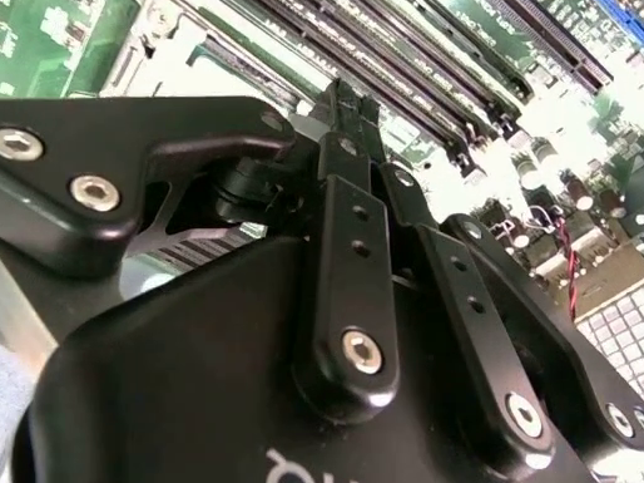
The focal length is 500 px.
Input: closer one? pixel [395, 433] / pixel [55, 19]
Output: Pixel [395, 433]
Input: Does pixel [163, 60] sit beyond the 40 centimetres mark from the camera? Write 1 for yes and 0 for no.
Output: 0
Input: What distance is pixel [540, 169] from the camera at? A rough figure will do.
Output: 20 centimetres
Input: Based on this photo, what's the distance between pixel [540, 169] and pixel [163, 60]? A rough figure will do.
Output: 15 centimetres
Input: Tell me the distance from the viewpoint to pixel [367, 247]. A rough figure will do.
Output: 9 centimetres
Input: distance camera pixel [281, 250]
A rough figure will do.
Output: 9 centimetres
